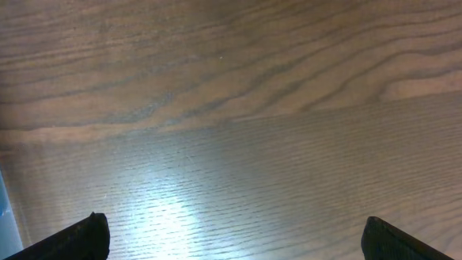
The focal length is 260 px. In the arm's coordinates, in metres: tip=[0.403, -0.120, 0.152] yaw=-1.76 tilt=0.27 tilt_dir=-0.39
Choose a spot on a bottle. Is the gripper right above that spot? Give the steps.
Bottle: pixel (2, 238)
Going straight down, the gripper lands at: (226, 150)
Offset right in the image ≈ -0.228 m
Offset up in the image ≈ -0.091 m
Image right, in the arm's axes = (cos(yaw), sin(yaw)) = (cos(-1.76), sin(-1.76)) = (-0.188, -0.982)
Image up, in the arm's axes = (-sin(yaw), cos(yaw)) = (0.982, -0.188)
Move = offset right * image right + offset up * image up = -0.228 * (-0.188, -0.982) + (-0.091) * (0.982, -0.188) = (-0.046, 0.241) m
Target = tip + move = (0.403, -0.120) + (-0.046, 0.241) = (0.357, 0.121) m
Distance to move = sqrt((-0.046)^2 + 0.241^2) = 0.245 m
Lined up (within 0.02 m)? 0.245 >= 0.02, so no
